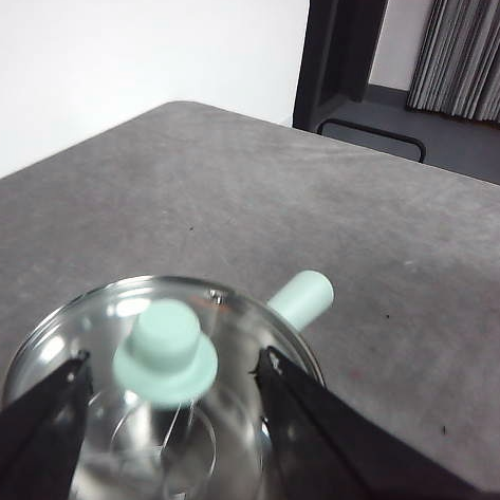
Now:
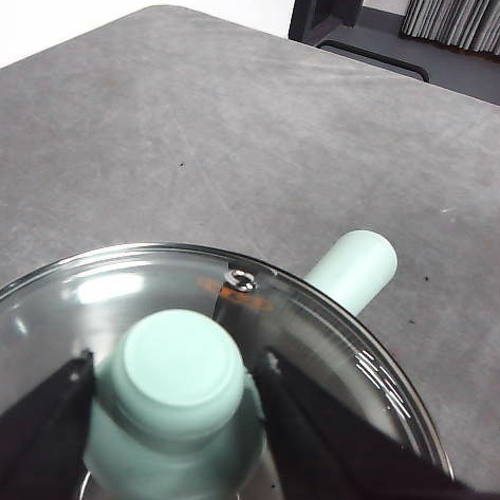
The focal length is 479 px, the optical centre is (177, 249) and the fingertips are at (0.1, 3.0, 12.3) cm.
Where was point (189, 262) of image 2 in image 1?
[182, 288]
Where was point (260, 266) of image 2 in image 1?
[226, 288]
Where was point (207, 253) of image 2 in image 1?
[194, 281]
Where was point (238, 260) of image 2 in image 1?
[214, 286]
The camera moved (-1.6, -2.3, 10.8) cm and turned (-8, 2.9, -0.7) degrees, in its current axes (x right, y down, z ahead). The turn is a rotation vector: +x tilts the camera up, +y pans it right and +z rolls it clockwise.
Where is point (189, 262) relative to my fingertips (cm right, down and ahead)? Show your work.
Match in image 1: (182, 288)
Lens distortion: small
Without the rotation = (182, 288) rotated by (8, -2.9, 0.7) degrees = (158, 221)
Disparity in y = 221 - 262 = -41 px
Pixels from centre = 221 - 249 = -28 px
Depth = (focal length * move down - pixels from centre * move ahead) / disparity = (479 * (-2.3) - (-28) * 10.8) / (-41) = (-1101.7 - (-302.4)) / (-41) = -799.3 / (-41) = 19.5 cm
Right of the camera = (x - centre x) * depth / focal length = (189 - 177) * 19.5 / 479 = 0.5 cm
Down from the camera = (y - centre y) * depth / focal length = (262 - 249) * 19.5 / 479 = 0.5 cm
From the fingertips = (right, down, depth) - fingertips = (0.5, 0.5, 19.5) - (0.1, 3.0, 12.3) = (0.4, -2.5, 7.2) cm
Between the fingers? no
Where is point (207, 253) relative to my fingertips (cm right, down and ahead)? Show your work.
Match in image 1: (194, 281)
Lens distortion: small
Without the rotation = (194, 281) rotated by (8, -2.9, 0.7) degrees = (170, 214)
Disparity in y = 214 - 253 = -39 px
Pixels from centre = 214 - 249 = -35 px
Depth = (focal length * move down - pixels from centre * move ahead) / disparity = (479 * (-2.3) - (-35) * 10.8) / (-39) = (-1101.7 - (-378)) / (-39) = -723.7 / (-39) = 18.6 cm
Right of the camera = (x - centre x) * depth / focal length = (207 - 177) * 18.6 / 479 = 1.2 cm
Down from the camera = (y - centre y) * depth / focal length = (253 - 249) * 18.6 / 479 = 0.2 cm
From the fingertips = (right, down, depth) - fingertips = (1.2, 0.2, 18.6) - (0.1, 3.0, 12.3) = (1.1, -2.8, 6.3) cm
Between the fingers? no
